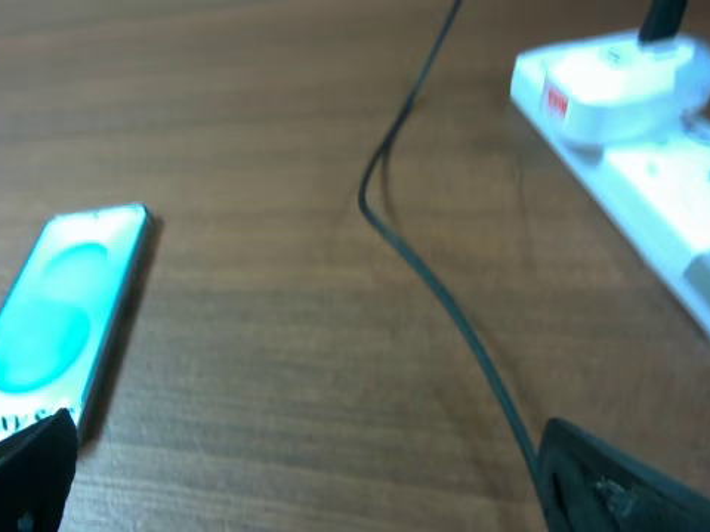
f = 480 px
* **end effector advance needed to reach the phone:** 4.1 inches
* **the phone left/right of gripper:** left
